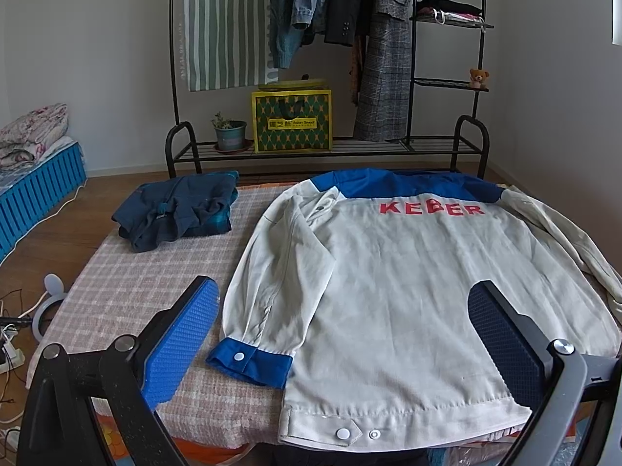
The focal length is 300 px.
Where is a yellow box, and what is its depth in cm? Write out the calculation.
Position in the image: (291, 121)
Endpoints: (252, 122), (331, 119)
Size in the image = √((331 - 252)² + (122 - 119)²) = 79 px
Actual size ≈ 32.9 cm
Depth = focal length · actual size / size in the image = 300 · 32.9 / 79 = 124.9 cm
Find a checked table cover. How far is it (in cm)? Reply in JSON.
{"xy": [135, 287], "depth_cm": 46.1}
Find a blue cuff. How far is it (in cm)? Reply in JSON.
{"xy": [247, 361], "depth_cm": 33.7}
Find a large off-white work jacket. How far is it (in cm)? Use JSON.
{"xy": [389, 302], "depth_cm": 43.4}
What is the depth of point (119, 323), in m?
0.383
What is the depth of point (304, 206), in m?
0.638
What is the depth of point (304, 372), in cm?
32.5
